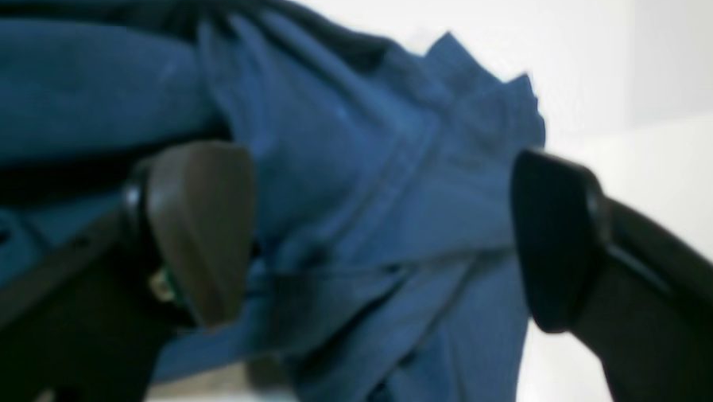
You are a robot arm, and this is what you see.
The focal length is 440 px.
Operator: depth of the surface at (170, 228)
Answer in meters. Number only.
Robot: 0.072
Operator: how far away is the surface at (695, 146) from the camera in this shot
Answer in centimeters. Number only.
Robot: 24.6
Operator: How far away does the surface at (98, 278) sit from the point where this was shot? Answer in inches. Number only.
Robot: 2.6
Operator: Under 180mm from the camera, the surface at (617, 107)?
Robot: No
